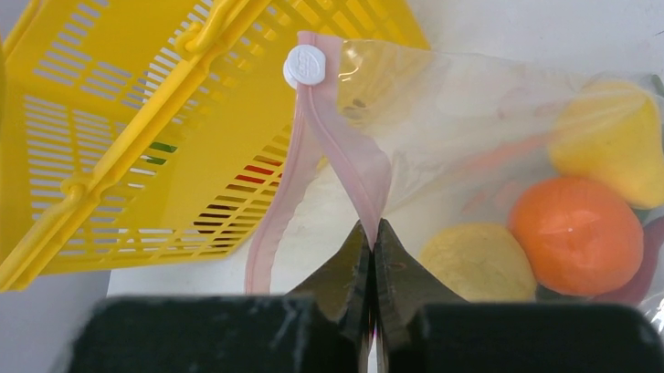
Looking through the camera, the lemon at x=609, y=145 is about 26.7 cm away.
Looking through the camera, the yellow round fruit at x=476, y=264 is about 24.3 cm away.
Looking through the camera, the bag at x=500, y=132 is about 35.7 cm away.
Looking through the camera, the orange fruit at x=576, y=233 is about 23.9 cm away.
Width-wise, the orange fruit at x=576, y=233 comes in at 7.2 cm.
